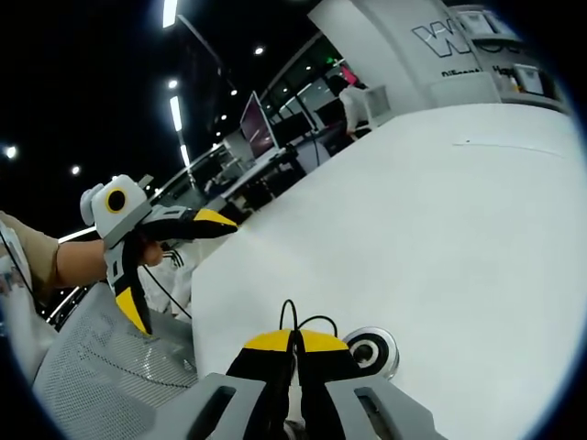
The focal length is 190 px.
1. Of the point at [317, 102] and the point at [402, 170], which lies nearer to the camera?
The point at [402, 170].
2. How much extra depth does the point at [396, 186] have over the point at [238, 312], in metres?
0.040 metres.
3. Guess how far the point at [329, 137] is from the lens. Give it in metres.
1.780 metres.
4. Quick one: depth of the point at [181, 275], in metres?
0.714 metres.
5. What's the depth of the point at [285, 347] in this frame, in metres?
0.078 metres.
